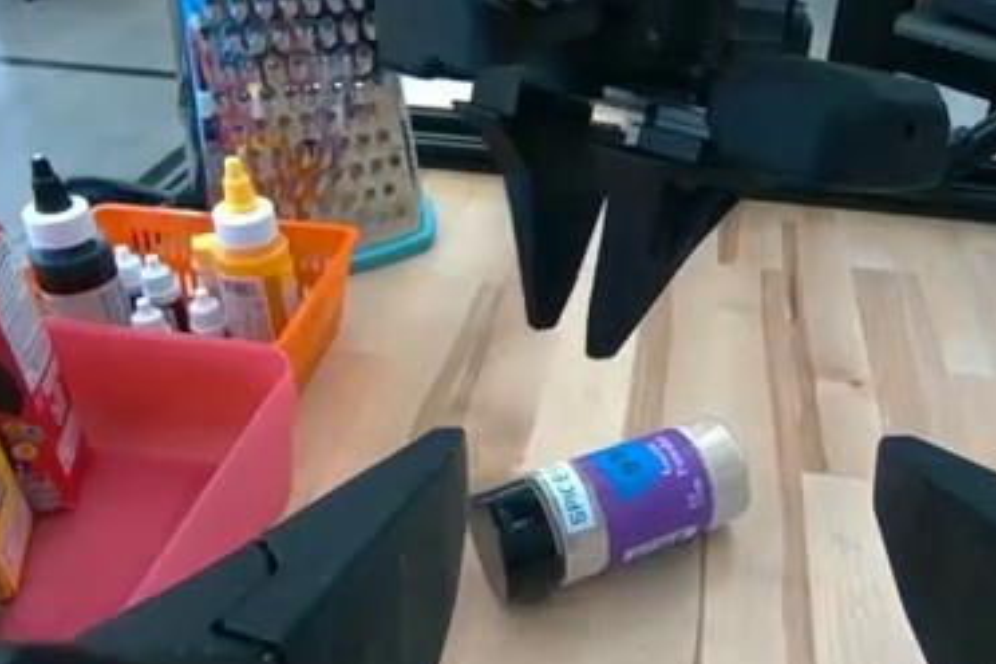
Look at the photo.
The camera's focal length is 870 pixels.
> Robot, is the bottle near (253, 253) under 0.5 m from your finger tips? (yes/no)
Yes.
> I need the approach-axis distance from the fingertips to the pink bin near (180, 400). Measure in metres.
0.257
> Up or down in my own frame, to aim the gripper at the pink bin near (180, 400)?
down
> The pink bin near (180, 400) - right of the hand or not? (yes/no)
No.
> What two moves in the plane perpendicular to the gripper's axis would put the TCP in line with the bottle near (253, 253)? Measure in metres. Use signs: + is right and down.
(-0.171, 0.055)
